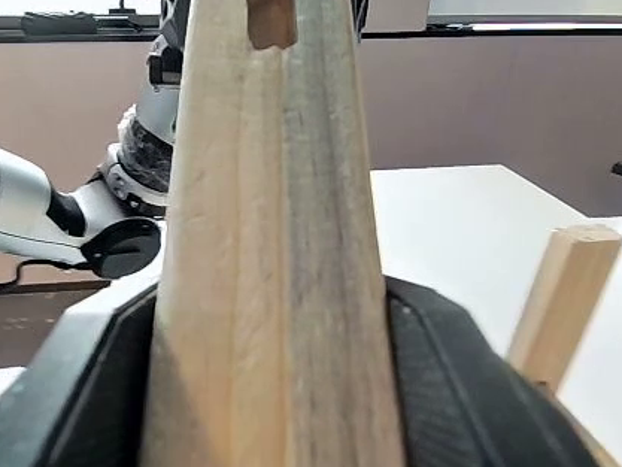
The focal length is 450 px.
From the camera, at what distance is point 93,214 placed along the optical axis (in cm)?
39.2

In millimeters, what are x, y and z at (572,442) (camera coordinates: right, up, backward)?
(31, -25, -54)

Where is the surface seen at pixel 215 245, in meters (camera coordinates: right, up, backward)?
(-0.017, -0.002, -0.079)

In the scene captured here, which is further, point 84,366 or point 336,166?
point 336,166

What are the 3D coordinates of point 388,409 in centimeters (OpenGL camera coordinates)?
(1.2, -2.7, -6.9)

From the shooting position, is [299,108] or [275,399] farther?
[299,108]

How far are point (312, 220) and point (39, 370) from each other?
0.05 meters

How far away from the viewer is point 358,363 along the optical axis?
0.07 metres

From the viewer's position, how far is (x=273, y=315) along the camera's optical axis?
7.3cm

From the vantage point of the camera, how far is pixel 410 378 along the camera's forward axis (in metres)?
0.07

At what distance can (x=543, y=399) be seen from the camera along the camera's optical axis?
2.32 inches

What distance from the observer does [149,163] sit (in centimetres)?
36.8

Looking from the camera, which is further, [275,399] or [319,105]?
[319,105]

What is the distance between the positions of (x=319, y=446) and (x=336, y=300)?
0.074 feet

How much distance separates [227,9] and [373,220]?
0.189ft

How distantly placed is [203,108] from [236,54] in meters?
0.01

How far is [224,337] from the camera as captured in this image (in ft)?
0.23

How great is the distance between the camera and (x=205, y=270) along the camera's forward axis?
77 mm

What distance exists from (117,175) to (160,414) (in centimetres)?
36.1

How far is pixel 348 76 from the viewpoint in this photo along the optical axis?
9.7 centimetres

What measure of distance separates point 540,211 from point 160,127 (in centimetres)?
69.1
